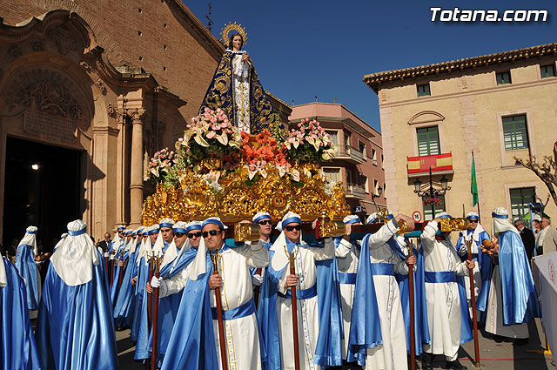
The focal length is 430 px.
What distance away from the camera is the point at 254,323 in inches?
153

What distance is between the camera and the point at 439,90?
2155 centimetres

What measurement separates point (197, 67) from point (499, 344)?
52.0ft

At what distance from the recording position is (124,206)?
13.3 m

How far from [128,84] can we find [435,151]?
14.8m

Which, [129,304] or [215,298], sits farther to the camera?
[129,304]

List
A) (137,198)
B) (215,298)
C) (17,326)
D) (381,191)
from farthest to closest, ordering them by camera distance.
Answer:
(381,191), (137,198), (17,326), (215,298)

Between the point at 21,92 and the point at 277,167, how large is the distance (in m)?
8.88

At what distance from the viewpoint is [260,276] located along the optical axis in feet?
14.8

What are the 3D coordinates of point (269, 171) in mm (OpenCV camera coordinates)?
(-131, -200, 6164)

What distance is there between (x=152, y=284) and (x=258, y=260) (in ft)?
3.62

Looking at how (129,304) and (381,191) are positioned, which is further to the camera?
(381,191)

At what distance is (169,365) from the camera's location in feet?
11.9

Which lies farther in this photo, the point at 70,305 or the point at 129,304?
the point at 129,304

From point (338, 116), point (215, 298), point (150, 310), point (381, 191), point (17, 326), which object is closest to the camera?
point (215, 298)

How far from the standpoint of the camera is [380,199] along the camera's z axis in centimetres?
3653

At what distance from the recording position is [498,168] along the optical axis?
20031mm

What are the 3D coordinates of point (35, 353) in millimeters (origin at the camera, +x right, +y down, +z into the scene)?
(-2546, 1767, 4488)

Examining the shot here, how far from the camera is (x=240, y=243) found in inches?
148

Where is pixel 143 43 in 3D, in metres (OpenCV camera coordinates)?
(-5.01, -5.25, 15.87)

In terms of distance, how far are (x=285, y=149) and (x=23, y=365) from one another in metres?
4.28

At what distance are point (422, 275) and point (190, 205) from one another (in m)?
3.17

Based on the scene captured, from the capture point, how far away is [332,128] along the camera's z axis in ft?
98.7
